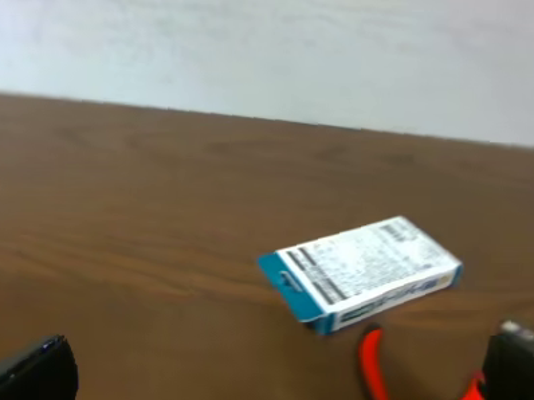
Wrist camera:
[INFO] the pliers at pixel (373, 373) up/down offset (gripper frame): 13.8 cm down
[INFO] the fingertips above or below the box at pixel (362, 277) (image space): below
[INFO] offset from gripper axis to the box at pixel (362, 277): 6.8 cm to the right, 11.1 cm down
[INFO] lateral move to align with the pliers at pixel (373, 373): 6.4 cm to the right
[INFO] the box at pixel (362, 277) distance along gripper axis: 20.6 cm
